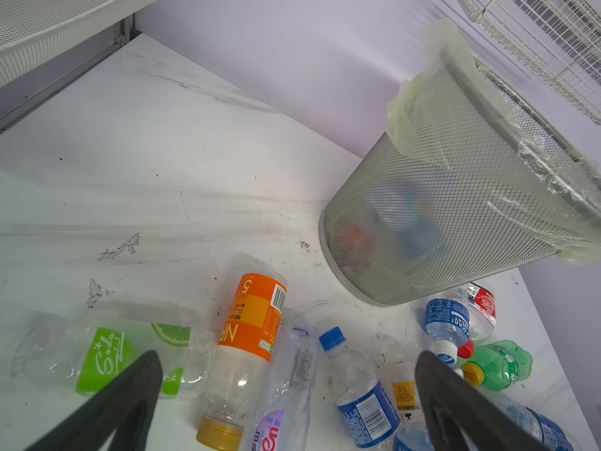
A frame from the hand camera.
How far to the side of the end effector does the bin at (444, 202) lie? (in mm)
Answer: right by 157 millimeters
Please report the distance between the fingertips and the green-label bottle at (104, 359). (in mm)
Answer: approx. 182 millimeters
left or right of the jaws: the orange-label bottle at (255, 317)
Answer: left
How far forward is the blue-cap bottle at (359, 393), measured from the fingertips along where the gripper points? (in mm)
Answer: approx. 109 millimeters
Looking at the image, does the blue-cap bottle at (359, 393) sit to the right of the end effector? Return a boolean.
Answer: true
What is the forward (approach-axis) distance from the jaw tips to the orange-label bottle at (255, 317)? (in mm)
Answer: approx. 131 millimeters
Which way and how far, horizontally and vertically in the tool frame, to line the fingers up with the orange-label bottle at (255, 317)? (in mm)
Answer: left by 38 millimeters, down by 114 millimeters
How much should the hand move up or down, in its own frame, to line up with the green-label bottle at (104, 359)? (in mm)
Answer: down by 88 millimeters
